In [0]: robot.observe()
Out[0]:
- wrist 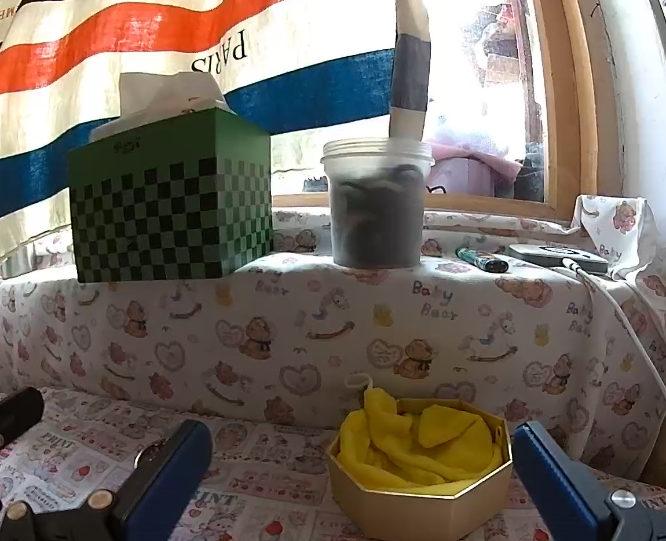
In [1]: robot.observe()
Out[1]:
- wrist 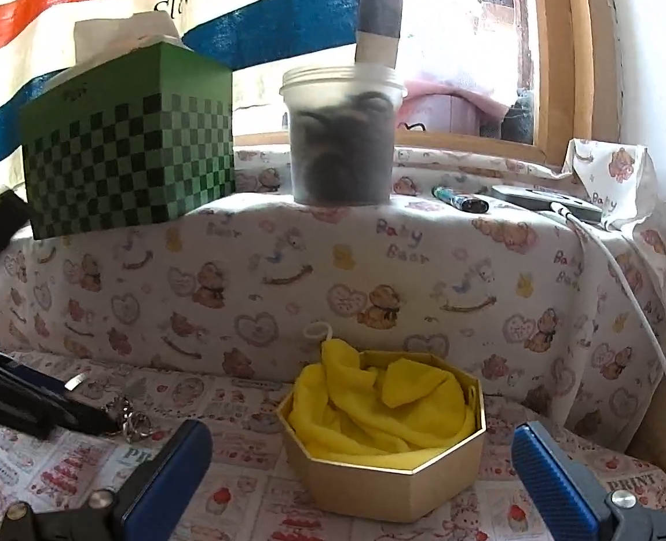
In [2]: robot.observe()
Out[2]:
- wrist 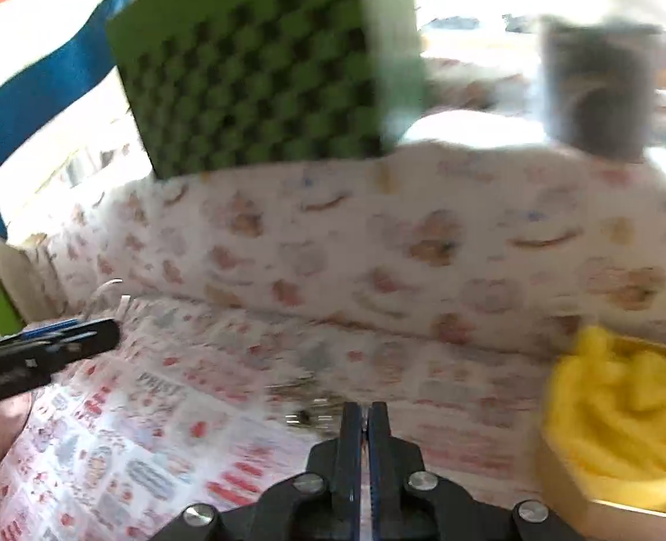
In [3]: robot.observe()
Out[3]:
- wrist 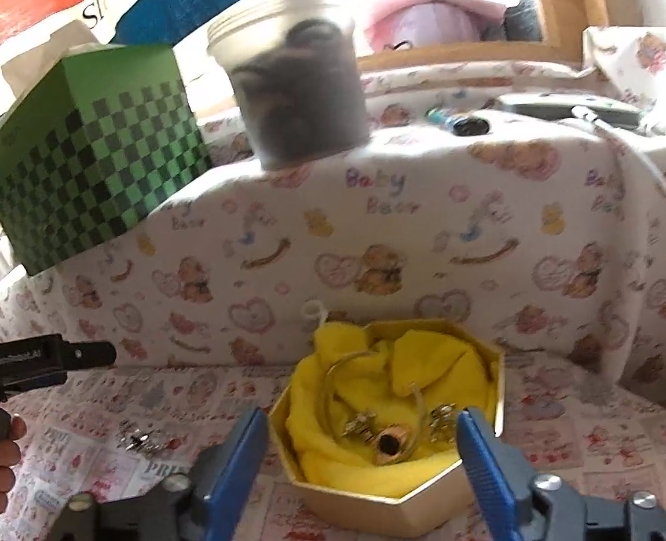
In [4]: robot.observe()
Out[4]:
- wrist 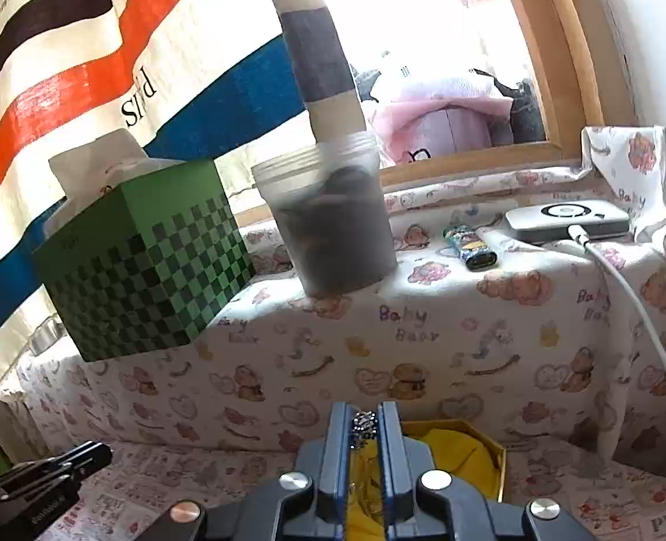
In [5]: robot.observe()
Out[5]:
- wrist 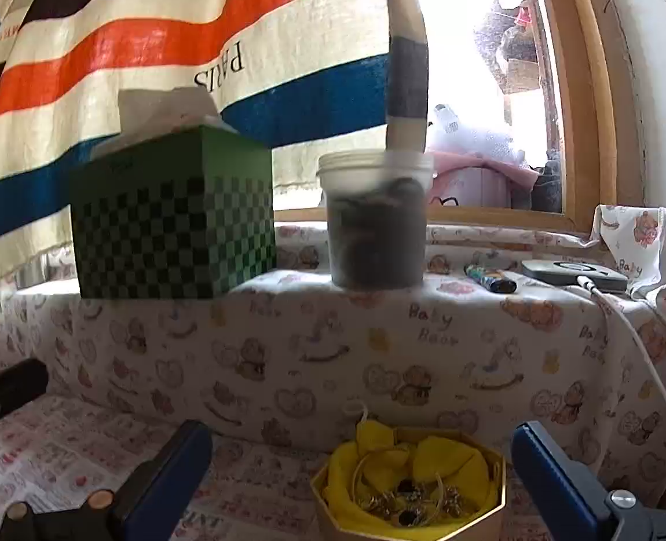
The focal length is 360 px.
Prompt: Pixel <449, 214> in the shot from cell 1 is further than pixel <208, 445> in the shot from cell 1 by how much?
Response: Approximately 130 mm.

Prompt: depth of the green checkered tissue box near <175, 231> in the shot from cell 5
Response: Approximately 252 mm.

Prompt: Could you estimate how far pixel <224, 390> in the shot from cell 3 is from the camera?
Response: I'd estimate 257 mm.

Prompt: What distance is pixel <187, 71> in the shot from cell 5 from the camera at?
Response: The depth is 371 mm.

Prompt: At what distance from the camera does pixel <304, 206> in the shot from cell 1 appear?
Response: Looks like 246 mm.

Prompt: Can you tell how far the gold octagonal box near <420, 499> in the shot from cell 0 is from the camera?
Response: Roughly 151 mm from the viewpoint.

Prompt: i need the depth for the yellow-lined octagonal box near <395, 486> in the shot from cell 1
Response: Depth: 139 mm.

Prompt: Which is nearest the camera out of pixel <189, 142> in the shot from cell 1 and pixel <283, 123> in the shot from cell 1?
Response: Pixel <189, 142> in the shot from cell 1, by the look of it.

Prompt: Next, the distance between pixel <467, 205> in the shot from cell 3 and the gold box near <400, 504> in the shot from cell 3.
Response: Looks like 143 mm.

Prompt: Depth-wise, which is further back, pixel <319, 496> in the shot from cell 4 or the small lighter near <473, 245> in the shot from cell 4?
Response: The small lighter near <473, 245> in the shot from cell 4 is the farther one.

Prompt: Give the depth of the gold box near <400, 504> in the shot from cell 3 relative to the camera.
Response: It's 107 mm away.

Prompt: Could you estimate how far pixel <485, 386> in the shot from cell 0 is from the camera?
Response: I'd estimate 264 mm.

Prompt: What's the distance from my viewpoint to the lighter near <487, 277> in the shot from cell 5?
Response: Approximately 256 mm.

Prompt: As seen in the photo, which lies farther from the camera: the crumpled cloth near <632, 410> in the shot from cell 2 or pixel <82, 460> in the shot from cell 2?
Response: Pixel <82, 460> in the shot from cell 2 is more distant.

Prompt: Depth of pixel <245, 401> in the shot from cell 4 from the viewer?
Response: I'd say 288 mm.

